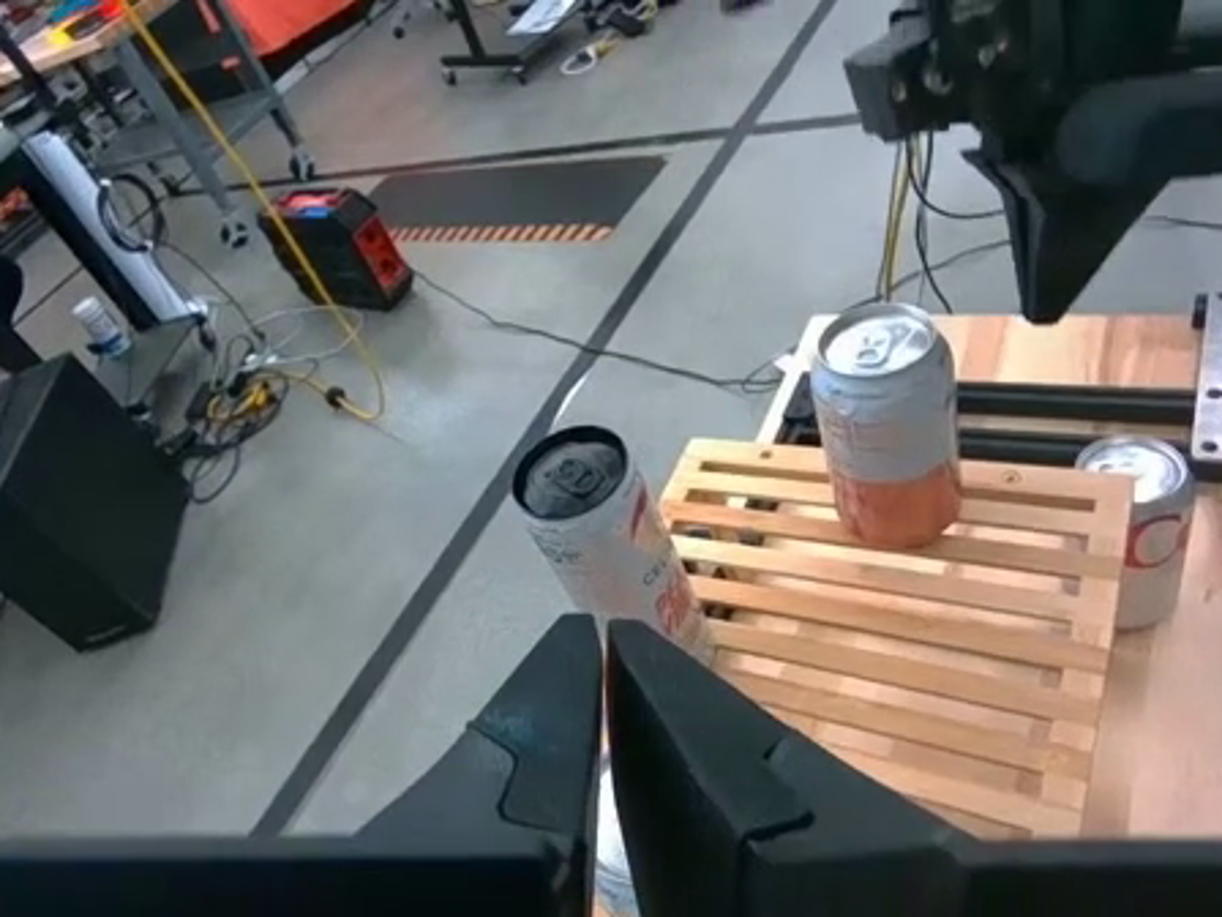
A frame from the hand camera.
**3 cm wide hole, the canned beverage near [885, 358] pass or not**
No.

**Pick the farther one: the canned beverage near [885, 358] or the can near [1152, 599].**
The can.

**What is the true length of the canned beverage near [885, 358], not its size in pixels?**
12.7 cm.

